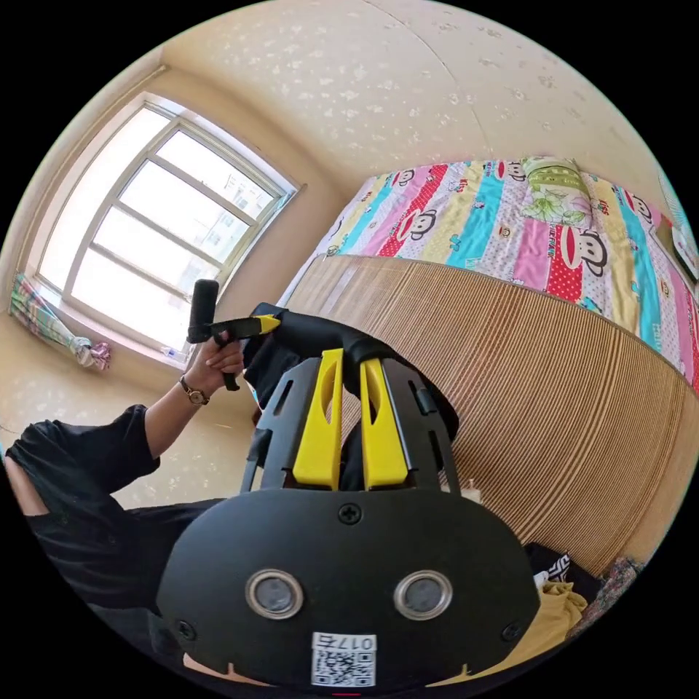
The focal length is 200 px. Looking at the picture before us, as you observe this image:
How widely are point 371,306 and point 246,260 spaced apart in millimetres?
1260

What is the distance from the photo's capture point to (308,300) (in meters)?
1.044

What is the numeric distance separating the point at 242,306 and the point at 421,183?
5.115 feet

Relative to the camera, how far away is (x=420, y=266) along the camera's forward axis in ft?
2.168

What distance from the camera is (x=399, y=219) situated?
2.773 feet

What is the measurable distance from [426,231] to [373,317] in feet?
1.425

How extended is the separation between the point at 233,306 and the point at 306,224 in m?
0.931

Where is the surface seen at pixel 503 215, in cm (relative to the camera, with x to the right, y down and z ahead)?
(56.1, -51.0, 50.8)

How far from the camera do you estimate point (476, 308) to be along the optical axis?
1.606ft

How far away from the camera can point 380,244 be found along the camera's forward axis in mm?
858

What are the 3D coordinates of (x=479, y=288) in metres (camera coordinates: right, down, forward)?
(0.373, -0.191, 0.500)

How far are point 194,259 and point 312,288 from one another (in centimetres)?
122.9

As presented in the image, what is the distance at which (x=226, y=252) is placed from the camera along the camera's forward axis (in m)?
1.440

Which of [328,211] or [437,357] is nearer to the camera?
[437,357]

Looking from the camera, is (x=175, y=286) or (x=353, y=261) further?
(x=175, y=286)

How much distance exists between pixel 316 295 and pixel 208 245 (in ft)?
4.106

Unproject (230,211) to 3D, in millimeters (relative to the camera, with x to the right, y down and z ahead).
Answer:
(-1032, -1229, 1307)

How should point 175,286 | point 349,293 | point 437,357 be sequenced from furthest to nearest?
point 175,286 > point 349,293 > point 437,357

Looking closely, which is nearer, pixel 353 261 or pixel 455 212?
pixel 455 212

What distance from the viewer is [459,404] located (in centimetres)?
43.6

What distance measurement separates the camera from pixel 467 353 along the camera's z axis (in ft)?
1.539

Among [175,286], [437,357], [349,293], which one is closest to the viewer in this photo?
[437,357]

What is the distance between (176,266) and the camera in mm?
1250
